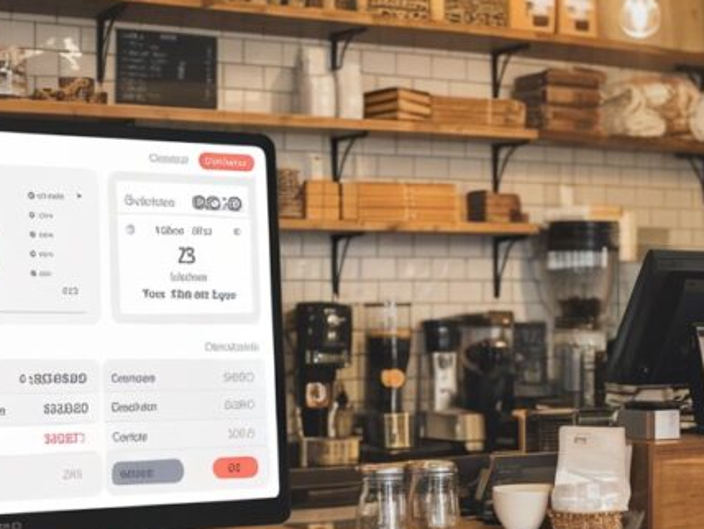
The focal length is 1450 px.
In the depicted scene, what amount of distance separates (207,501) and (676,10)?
5.05 meters

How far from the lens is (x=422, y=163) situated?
20.1 feet

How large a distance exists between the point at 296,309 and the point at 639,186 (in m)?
2.17

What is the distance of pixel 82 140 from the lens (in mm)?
2111

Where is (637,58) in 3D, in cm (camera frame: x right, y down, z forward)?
(131, -94, 668)

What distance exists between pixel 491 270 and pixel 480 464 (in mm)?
2910

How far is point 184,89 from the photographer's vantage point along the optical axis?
543 centimetres

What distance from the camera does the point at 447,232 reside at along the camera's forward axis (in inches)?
233

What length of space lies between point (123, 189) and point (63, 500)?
46 centimetres

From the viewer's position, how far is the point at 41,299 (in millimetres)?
2058

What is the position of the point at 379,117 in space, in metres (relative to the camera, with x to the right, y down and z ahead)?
(0.11, -0.58, 5.76)

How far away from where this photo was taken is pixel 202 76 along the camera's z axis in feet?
18.0

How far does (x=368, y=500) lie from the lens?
2.52m

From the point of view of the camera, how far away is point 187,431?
212 cm

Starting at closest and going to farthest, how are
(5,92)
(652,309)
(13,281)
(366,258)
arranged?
1. (13,281)
2. (652,309)
3. (5,92)
4. (366,258)

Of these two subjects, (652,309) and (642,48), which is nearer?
(652,309)

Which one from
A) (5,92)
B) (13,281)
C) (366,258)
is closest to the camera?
(13,281)

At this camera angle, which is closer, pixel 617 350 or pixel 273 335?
pixel 273 335

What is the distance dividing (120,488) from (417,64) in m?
4.30

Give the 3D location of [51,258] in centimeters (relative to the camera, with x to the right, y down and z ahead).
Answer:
(-43, -1, 207)

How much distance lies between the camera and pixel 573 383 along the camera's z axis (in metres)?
5.87

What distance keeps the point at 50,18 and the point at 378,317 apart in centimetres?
171

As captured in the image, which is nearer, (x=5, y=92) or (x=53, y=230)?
(x=53, y=230)
